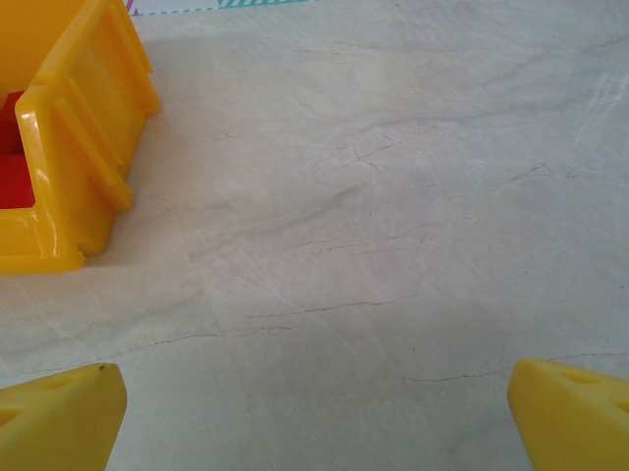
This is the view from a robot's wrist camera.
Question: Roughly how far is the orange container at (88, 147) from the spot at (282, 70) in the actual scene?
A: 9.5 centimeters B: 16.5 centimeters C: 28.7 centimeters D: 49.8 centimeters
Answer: B

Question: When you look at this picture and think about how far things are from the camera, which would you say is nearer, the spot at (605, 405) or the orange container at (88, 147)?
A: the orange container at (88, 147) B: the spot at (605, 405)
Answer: B

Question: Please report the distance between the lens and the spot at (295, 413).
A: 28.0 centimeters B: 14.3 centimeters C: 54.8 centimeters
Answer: B

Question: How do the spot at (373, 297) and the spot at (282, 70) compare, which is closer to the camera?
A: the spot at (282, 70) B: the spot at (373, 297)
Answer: B

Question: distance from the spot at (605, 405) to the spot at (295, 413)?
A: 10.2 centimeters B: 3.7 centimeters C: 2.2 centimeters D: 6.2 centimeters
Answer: A

